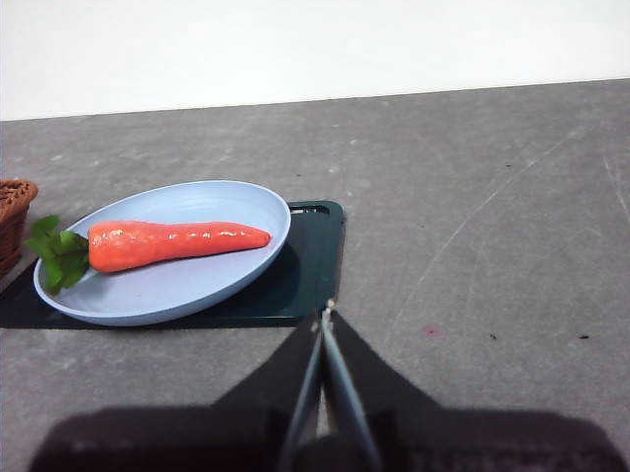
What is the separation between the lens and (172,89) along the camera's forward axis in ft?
2.426

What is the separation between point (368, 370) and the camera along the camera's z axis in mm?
92

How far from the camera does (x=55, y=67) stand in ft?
2.434

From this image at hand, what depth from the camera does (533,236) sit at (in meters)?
0.351

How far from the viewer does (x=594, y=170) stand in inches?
16.81

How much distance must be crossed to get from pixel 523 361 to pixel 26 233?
1.497 ft

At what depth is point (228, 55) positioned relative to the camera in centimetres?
70.0

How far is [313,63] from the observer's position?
0.691 m

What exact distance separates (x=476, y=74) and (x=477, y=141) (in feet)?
0.687

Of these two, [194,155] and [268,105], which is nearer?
[194,155]

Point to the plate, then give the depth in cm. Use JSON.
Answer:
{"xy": [227, 202], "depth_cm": 41.8}

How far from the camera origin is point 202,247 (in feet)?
1.158

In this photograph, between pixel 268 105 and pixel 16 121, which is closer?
pixel 268 105

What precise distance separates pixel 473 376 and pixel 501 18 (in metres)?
0.566

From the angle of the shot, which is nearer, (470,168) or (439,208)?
(439,208)

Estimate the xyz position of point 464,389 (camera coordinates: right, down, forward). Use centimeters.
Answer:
(8.1, 8.4, 24.4)

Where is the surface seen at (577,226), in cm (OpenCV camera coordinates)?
(21.0, -0.8, 35.6)
